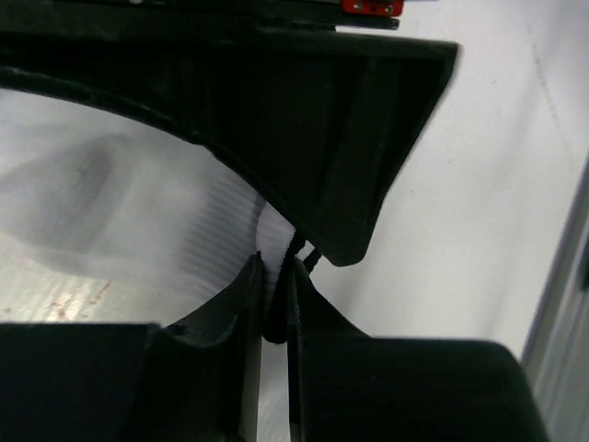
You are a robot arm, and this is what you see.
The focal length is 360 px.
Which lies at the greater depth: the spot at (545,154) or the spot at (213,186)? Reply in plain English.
The farther one is the spot at (545,154).
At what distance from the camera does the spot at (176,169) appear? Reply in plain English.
Roughly 154mm from the viewpoint.
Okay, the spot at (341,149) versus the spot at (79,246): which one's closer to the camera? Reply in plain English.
The spot at (341,149) is closer.
